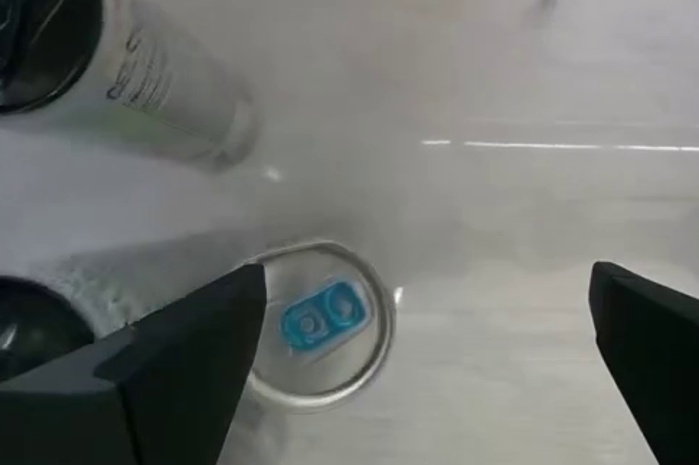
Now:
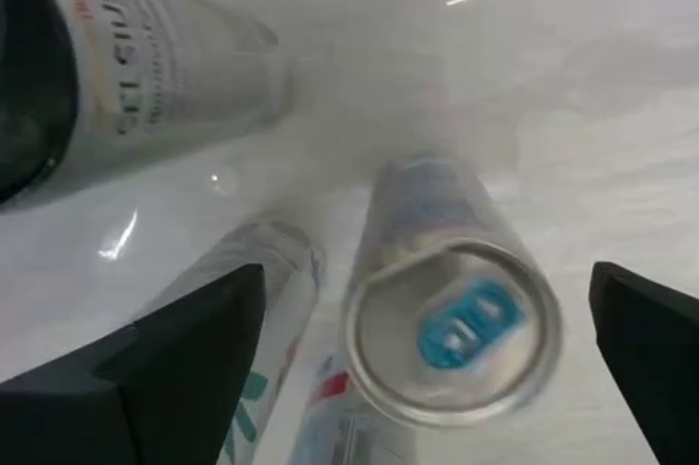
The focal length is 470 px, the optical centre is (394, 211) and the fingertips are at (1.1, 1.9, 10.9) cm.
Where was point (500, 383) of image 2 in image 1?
[341, 375]
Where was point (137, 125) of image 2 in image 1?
[121, 97]
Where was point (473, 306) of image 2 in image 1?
[329, 298]
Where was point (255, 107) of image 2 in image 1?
[215, 141]
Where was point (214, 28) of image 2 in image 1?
[200, 66]
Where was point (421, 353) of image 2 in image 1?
[281, 329]
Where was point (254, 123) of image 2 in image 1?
[210, 156]
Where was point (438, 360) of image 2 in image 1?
[293, 339]
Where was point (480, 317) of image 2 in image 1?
[333, 309]
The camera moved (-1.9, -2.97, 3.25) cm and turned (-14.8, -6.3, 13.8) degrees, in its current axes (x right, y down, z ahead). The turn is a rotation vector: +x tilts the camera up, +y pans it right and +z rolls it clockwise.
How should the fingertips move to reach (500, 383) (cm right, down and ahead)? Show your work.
In image 1: (341, 375)
Lens distortion: small
Corrected for the turn = (341, 375) rotated by (14.8, 6.3, -13.8) degrees = (418, 249)
Disparity in y = 249 - 383 = -134 px
Pixels from centre = 249 - 211 = 38 px
Depth = (focal length * move down - pixels from centre * move ahead) / disparity = (470 * (-2.97) - 38 * 3.25) / (-134) = (-1395.9 - 123.5) / (-134) = -1519.4 / (-134) = 11.3 cm
Right of the camera = (x - centre x) * depth / focal length = (500 - 394) * 11.3 / 470 = 2.5 cm
Down from the camera = (y - centre y) * depth / focal length = (383 - 211) * 11.3 / 470 = 4.1 cm
From the fingertips = (right, down, depth) - fingertips = (2.5, 4.1, 11.3) - (1.1, 1.9, 10.9) = (1.4, 2.2, 0.4) cm
Between the fingers? no
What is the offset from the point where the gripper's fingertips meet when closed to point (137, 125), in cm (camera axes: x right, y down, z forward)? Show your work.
In image 1: (121, 97)
Lens distortion: small
Corrected for the turn = (121, 97) rotated by (14.8, 6.3, -13.8) degrees = (134, 37)
Disparity in y = 37 - 125 = -88 px
Pixels from centre = 37 - 211 = -174 px
Depth = (focal length * move down - pixels from centre * move ahead) / disparity = (470 * (-2.97) - (-174) * 3.25) / (-88) = (-1395.9 - (-565.5)) / (-88) = -830.4 / (-88) = 9.4 cm
Right of the camera = (x - centre x) * depth / focal length = (137 - 394) * 9.4 / 470 = -5.1 cm
Down from the camera = (y - centre y) * depth / focal length = (125 - 211) * 9.4 / 470 = -1.7 cm
From the fingertips = (right, down, depth) - fingertips = (-5.1, -1.7, 9.4) - (1.1, 1.9, 10.9) = (-6.2, -3.6, -1.5) cm
Between the fingers? no
